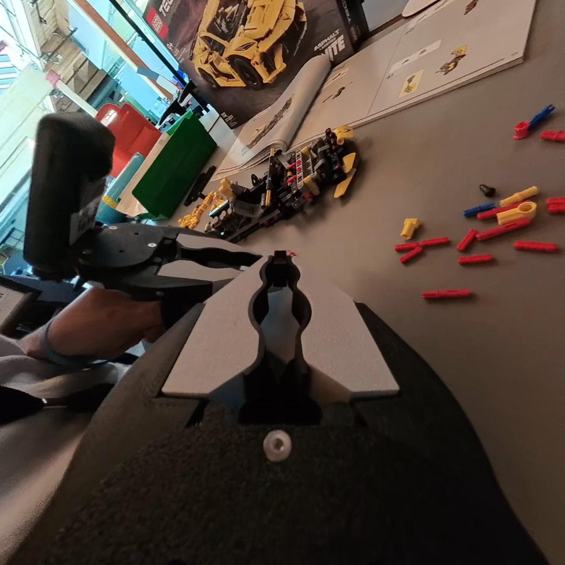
### Work out how far pixel 359,319 is from the camera's viewpoint. Report lengths in millimetres. Format: JSON
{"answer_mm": 88}

### is pixel 448,39 closer than 500 millimetres to the camera
Format: JSON
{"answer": true}

### What's the camera's distance to pixel 22,342? Report lengths in millimetres. Format: JSON
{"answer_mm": 226}

### At what distance from the camera does pixel 152,112 appear? Report lengths in millimetres. Format: JSON
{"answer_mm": 4837}

### Identify whichever of pixel 391,299 and pixel 50,410 lies farther from the camera. Format: JSON
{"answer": "pixel 50,410"}

### Camera-to-pixel 455,10 range? Report lengths in millimetres. Format: JSON
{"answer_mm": 271}

### Give me the direct distance from pixel 359,319 to pixel 448,39. Report lengths in millimetres. Format: JSON
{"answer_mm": 356}

### What's the length of the vector from pixel 22,342 to pixel 391,299? Report lengths in millimetres. Format: JSON
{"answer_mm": 332}

